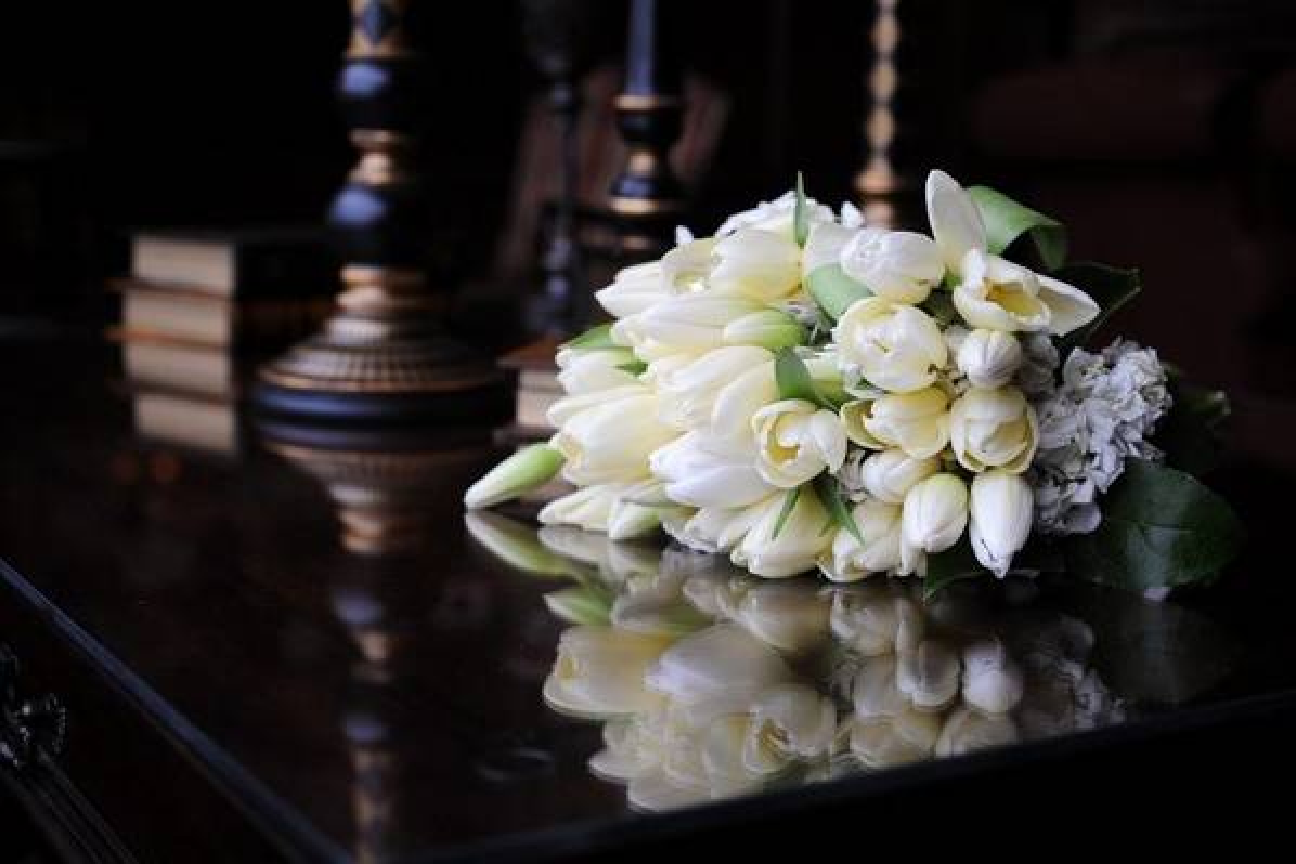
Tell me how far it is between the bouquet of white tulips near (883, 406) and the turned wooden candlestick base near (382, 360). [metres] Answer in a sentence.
The direct distance between the bouquet of white tulips near (883, 406) and the turned wooden candlestick base near (382, 360) works out to 0.74 meters.
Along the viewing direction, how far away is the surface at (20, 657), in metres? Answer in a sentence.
The surface at (20, 657) sits 1.40 meters from the camera.
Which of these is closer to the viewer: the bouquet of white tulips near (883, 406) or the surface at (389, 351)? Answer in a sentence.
In this photo, of the bouquet of white tulips near (883, 406) and the surface at (389, 351), the one closer to the camera is the bouquet of white tulips near (883, 406).
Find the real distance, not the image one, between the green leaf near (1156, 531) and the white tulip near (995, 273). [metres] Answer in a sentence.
The segment joining the green leaf near (1156, 531) and the white tulip near (995, 273) has a length of 0.15 meters.
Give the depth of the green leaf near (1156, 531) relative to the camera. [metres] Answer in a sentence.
Looking through the camera, the green leaf near (1156, 531) is about 1.31 meters away.
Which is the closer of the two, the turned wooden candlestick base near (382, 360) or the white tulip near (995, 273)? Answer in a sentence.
From the camera's viewpoint, the closer of the turned wooden candlestick base near (382, 360) and the white tulip near (995, 273) is the white tulip.
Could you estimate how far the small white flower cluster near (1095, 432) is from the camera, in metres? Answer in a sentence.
The camera sees the small white flower cluster near (1095, 432) at a depth of 1.31 meters.
